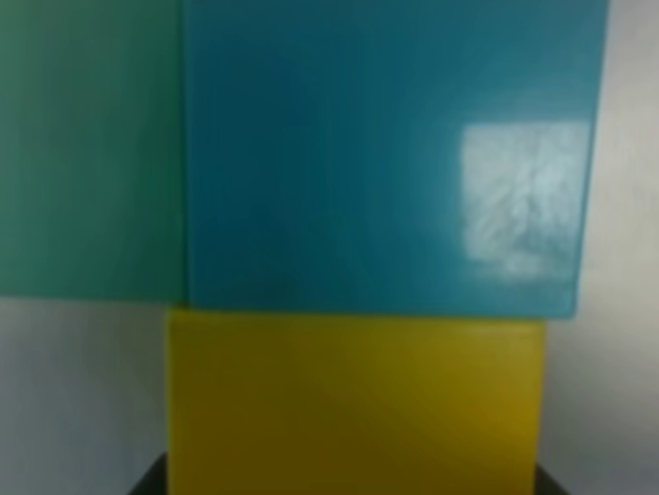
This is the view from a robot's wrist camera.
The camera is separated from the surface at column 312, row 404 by 9 centimeters.
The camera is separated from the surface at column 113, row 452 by 14 centimeters.
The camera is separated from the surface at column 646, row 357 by 13 centimeters.
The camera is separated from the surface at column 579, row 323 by 13 centimeters.
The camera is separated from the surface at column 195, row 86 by 8 centimeters.
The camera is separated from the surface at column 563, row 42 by 8 centimeters.
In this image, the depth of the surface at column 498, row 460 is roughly 9 centimeters.
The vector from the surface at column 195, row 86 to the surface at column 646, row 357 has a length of 9 centimeters.
